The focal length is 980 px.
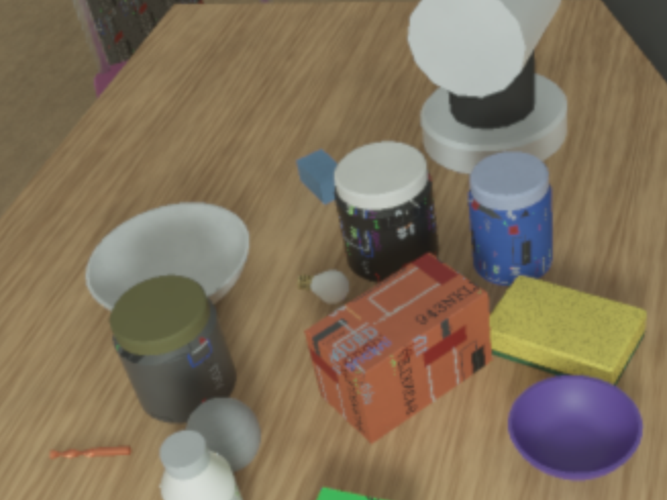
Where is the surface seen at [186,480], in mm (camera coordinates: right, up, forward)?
(-93, -146, 612)

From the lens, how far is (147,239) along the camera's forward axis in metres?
0.933

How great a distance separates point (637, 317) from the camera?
74.9cm

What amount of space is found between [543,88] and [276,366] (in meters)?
0.400

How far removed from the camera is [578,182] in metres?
0.925

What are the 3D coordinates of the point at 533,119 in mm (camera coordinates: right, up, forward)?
(188, 122, 952)

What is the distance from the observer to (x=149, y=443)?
764mm

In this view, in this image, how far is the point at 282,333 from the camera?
2.740ft

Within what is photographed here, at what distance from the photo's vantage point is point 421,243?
0.837 meters

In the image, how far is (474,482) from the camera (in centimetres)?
69.0

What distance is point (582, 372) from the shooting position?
0.733 meters

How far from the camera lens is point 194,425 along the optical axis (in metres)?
0.703

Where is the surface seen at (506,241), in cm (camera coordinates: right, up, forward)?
(13.8, 0.6, 79.7)

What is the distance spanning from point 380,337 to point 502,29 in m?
0.308
